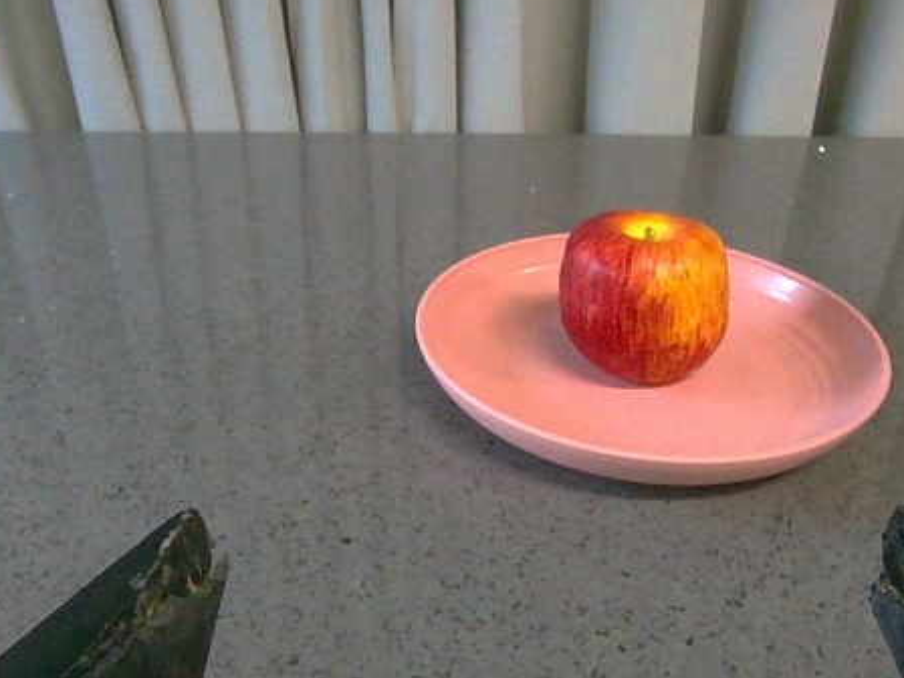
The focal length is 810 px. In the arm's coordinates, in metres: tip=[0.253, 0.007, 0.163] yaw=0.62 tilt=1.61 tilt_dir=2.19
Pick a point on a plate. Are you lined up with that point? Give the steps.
Plate: pixel (783, 400)
Where the gripper would land, going straight down: below the image
Error right in the image ≈ 0.128 m
Error up in the image ≈ 0.202 m
Image right, in the arm's axes = (cos(yaw), sin(yaw)) = (cos(0.62), sin(0.62)) = (0.814, 0.581)
Image up, in the arm's axes = (-sin(yaw), cos(yaw)) = (-0.581, 0.814)
Move = error right × image right + error up × image up = 0.128 × (0.814, 0.581) + 0.202 × (-0.581, 0.814) = (-0.013, 0.239) m
Goal = tip + move = (0.253, 0.007) + (-0.013, 0.239) = (0.240, 0.246) m
Distance to move = √((-0.013)² + 0.239²) = 0.239 m
Lined up (within 0.02 m)? 0.239 ≥ 0.02, so no
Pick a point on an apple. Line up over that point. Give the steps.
Apple: pixel (646, 293)
Where the gripper would land, going straight down: below the image
Error right in the image ≈ 0.064 m
Error up in the image ≈ 0.199 m
Image right, in the arm's axes = (cos(yaw), sin(yaw)) = (cos(0.62), sin(0.62)) = (0.814, 0.581)
Image up, in the arm's axes = (-sin(yaw), cos(yaw)) = (-0.581, 0.814)
Move = error right × image right + error up × image up = 0.064 × (0.814, 0.581) + 0.199 × (-0.581, 0.814) = (-0.064, 0.199) m
Goal = tip + move = (0.253, 0.007) + (-0.064, 0.199) = (0.189, 0.206) m
Distance to move = √((-0.064)² + 0.199²) = 0.209 m
Lined up to begin with (within 0.02 m)? 0.209 ≥ 0.02, so no
